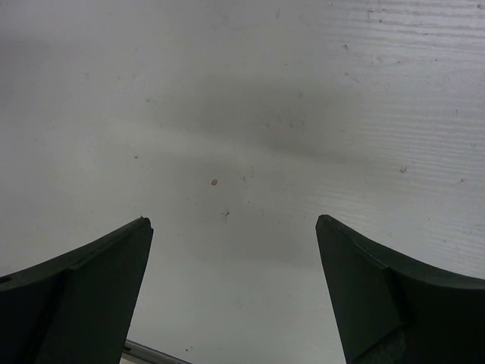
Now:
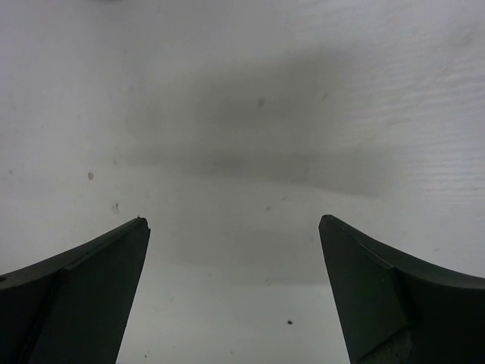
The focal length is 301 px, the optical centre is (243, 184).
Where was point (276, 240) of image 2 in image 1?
hidden
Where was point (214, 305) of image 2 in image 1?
[279, 322]
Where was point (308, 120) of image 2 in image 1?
[438, 195]
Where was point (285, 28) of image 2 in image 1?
[450, 121]
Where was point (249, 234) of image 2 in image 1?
hidden
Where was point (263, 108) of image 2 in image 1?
[403, 175]
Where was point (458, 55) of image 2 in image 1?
out of view
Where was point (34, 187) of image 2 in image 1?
[153, 176]
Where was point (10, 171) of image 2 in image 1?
[136, 157]
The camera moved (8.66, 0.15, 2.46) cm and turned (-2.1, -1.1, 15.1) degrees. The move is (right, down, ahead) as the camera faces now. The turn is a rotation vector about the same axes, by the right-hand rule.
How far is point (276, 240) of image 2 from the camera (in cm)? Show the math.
Match in image 1: hidden, so can't triangulate
Depth by eye ≈ 19.2 cm
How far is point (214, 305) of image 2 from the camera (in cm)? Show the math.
Match in image 1: (279, 322)
Lens distortion: small
Corrected for the turn = (279, 322) rotated by (2.1, 1.1, -15.1) degrees = (317, 295)
Disparity in x = 317 - 214 = 103 px
Pixels from centre = 317 - 243 = 74 px
Depth = (focal length * move right - pixels from centre * move ahead) / disparity = (301 * 8.66 - 74 * 2.46) / 103 = (2606.66 - 182.04) / 103 = 2424.62 / 103 = 23.5 cm
